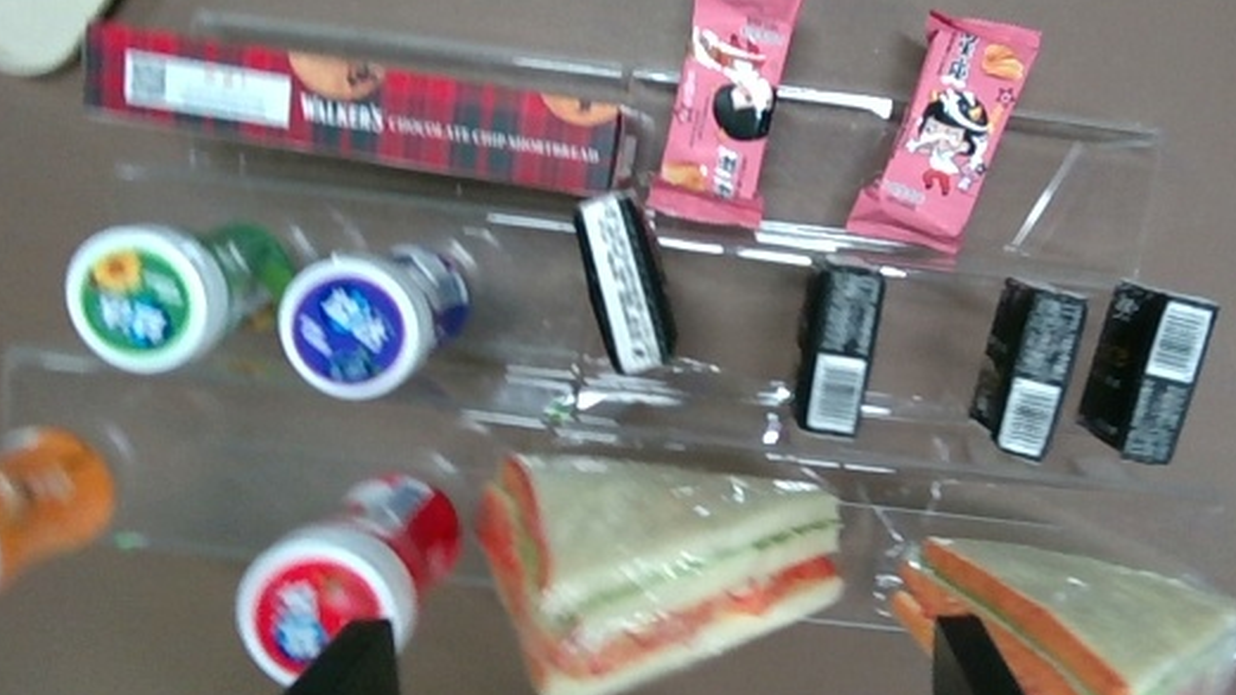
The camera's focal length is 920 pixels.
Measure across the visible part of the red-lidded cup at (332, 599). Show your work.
Physical span ≈ 9.1 cm
Edges: (252, 656), (456, 514)
Apparent span = √((456 − 252)² + (656 − 514)²) = 249 px
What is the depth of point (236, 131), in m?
0.40
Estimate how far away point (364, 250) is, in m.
0.51
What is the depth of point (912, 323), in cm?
52.7
